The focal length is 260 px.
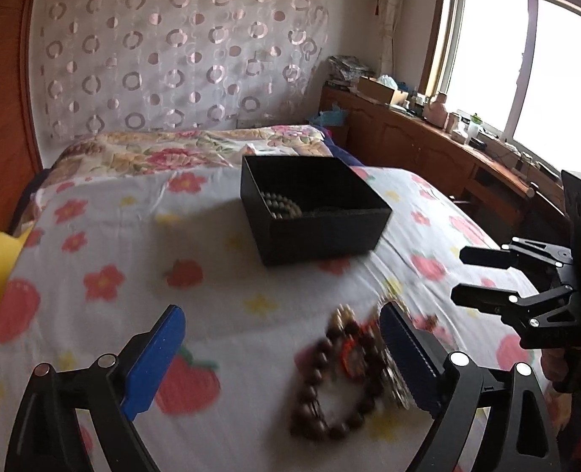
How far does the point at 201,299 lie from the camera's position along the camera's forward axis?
0.199m

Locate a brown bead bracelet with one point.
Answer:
[326,387]

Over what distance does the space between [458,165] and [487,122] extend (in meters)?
0.662

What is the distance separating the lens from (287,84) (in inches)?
74.49

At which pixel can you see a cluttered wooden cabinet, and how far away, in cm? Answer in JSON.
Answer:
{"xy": [432, 133], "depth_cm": 127.0}

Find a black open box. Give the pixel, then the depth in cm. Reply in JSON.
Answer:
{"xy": [318, 218], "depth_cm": 21.7}

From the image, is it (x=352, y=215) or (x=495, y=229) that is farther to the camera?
(x=495, y=229)

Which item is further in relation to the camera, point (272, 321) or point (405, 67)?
point (405, 67)

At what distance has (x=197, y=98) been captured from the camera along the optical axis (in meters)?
1.699

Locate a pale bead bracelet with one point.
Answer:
[282, 205]

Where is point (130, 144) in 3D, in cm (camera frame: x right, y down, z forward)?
(-74.1, -42.8, 99.4)

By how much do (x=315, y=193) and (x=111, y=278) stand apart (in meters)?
0.261

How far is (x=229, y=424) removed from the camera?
0.127 meters

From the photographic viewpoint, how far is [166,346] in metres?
0.088

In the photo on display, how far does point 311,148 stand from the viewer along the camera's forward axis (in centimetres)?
122.2

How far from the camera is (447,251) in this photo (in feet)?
1.016

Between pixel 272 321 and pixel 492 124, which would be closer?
pixel 272 321

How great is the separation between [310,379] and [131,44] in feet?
6.836

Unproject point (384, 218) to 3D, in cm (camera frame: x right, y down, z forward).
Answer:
(9.4, -1.8, 24.6)

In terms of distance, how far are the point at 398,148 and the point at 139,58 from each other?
6.239ft

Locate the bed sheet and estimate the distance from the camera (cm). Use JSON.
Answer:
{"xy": [207, 286], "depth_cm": 21.0}

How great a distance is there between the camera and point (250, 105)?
75.31 inches
